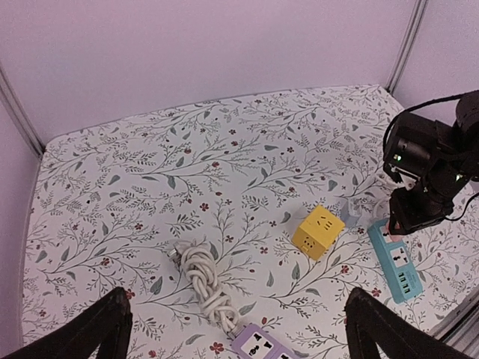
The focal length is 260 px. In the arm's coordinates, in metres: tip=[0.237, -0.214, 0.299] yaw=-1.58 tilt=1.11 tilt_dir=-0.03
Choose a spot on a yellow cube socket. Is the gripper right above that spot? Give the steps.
Yellow cube socket: at (318, 231)
Going straight down, the gripper lands at: (229, 337)
Gap right in the picture ≈ 0.135 m
Gap up in the picture ≈ 0.152 m
Picture right, in the arm's axes = (cos(yaw), sin(yaw)) = (cos(-1.58), sin(-1.58)) = (-0.009, -1.000)
Picture up, in the arm's axes = (-sin(yaw), cos(yaw)) = (1.000, -0.009)
Move = gap right × picture right + gap up × picture up = 0.135 × (-0.009, -1.000) + 0.152 × (1.000, -0.009) = (0.151, -0.136) m
New position = tip + move = (0.237, -0.214) + (0.151, -0.136) = (0.388, -0.350) m
Distance to move = √(0.151² + (-0.136)²) = 0.203 m
Lined up (within 0.02 m)? 0.203 ≥ 0.02, so no
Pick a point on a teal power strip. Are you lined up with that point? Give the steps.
Teal power strip: at (405, 284)
Going straight down, the gripper lands at: (229, 337)
Gap right in the picture ≈ 0.296 m
Gap up in the picture ≈ 0.054 m
Picture right, in the arm's axes = (cos(yaw), sin(yaw)) = (cos(-1.58), sin(-1.58)) = (-0.009, -1.000)
Picture up, in the arm's axes = (-sin(yaw), cos(yaw)) = (1.000, -0.009)
Move = gap right × picture right + gap up × picture up = 0.296 × (-0.009, -1.000) + 0.054 × (1.000, -0.009) = (0.051, -0.296) m
New position = tip + move = (0.237, -0.214) + (0.051, -0.296) = (0.288, -0.510) m
Distance to move = √(0.051² + (-0.296)²) = 0.300 m
Lined up (within 0.02 m)? 0.300 ≥ 0.02, so no
